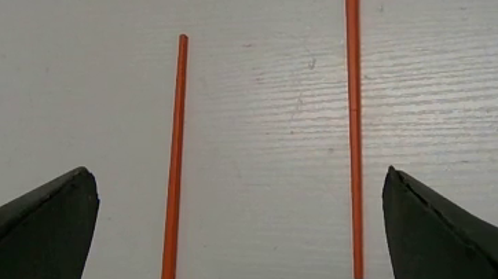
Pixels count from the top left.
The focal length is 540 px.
Euclidean distance to the thin red stick at (171, 231) from fingertips: 16.7 cm.
